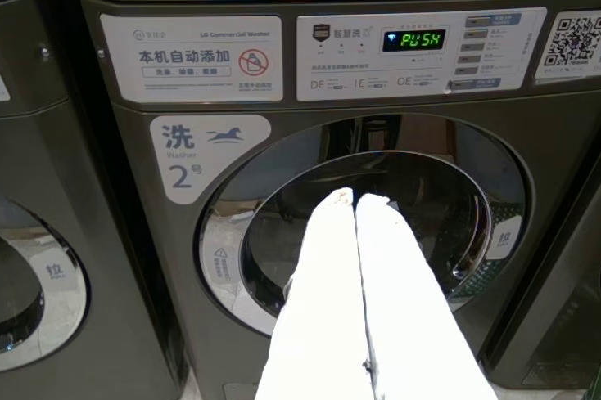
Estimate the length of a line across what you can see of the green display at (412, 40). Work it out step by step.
Real size ≈ 6.9 cm
Edges: (383, 41), (443, 39)
Size in the image = sqrt((443 - 383)^2 + (41 - 39)^2) = 60 px
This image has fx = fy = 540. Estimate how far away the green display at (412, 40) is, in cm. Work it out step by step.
Depth = focal length * real size / size in the image = 540 * 6.9 / 60 = 62.1 cm
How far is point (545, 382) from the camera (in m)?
1.313
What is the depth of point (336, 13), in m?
0.568
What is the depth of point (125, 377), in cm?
114.3
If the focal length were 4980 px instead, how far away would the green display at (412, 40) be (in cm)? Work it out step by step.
Depth = focal length * real size / size in the image = 4980 * 6.9 / 60 = 572.7 cm
